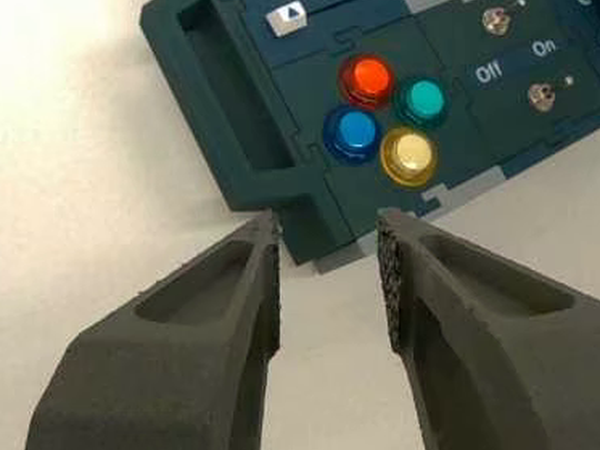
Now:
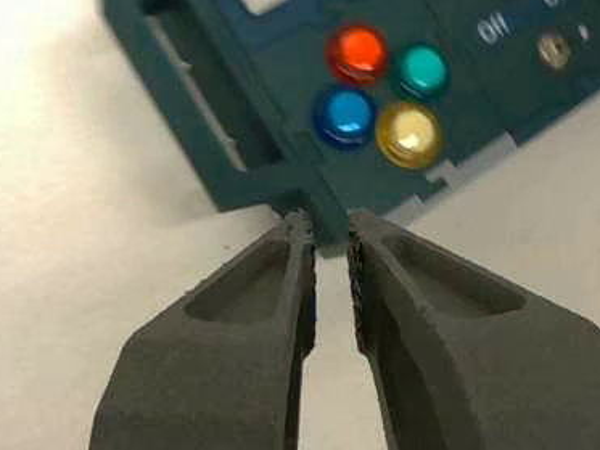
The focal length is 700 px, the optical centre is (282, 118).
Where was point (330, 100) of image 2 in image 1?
[340, 118]
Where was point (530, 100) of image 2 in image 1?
[518, 137]
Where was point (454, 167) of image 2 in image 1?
[447, 190]
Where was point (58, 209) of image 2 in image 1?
[75, 204]
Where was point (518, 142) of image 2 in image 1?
[507, 174]
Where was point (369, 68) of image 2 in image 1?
[376, 94]
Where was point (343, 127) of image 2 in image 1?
[350, 143]
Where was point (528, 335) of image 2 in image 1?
on the gripper
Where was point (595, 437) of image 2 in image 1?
on the gripper
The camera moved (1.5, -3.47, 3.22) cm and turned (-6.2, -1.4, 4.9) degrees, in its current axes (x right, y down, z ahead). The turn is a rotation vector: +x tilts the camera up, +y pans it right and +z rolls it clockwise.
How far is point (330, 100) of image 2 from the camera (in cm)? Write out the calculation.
Same point in image 1: (340, 118)
Lens distortion: small
With the camera's turn undone = (340, 118) rotated by (6.2, 1.4, -4.9) degrees = (354, 36)
Disparity in y = 36 - 100 = -64 px
Pixels from centre = 36 - 118 = -82 px
Depth = (focal length × move down - pixels from centre × move ahead) / disparity = (700 × (-3.47) - (-82) × 3.22) / (-64) = (-2429 - (-264.04)) / (-64) = -2164.96 / (-64) = 33.8 cm
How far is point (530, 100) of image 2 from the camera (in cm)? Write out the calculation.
Same point in image 1: (518, 137)
Lens distortion: small
With the camera's turn undone = (518, 137) rotated by (6.2, 1.4, -4.9) degrees = (536, 40)
Disparity in y = 40 - 100 = -60 px
Pixels from centre = 40 - 118 = -78 px
Depth = (focal length × move down - pixels from centre × move ahead) / disparity = (700 × (-3.47) - (-78) × 3.22) / (-60) = (-2429 - (-251.16)) / (-60) = -2177.84 / (-60) = 36.3 cm
